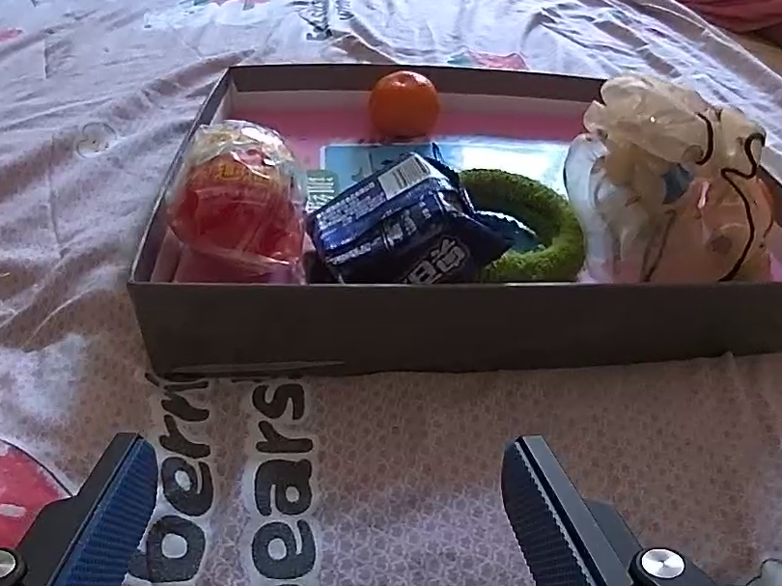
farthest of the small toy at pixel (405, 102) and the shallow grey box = the small toy
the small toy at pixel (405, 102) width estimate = 4.1 centimetres
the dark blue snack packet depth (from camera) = 19.2 centimetres
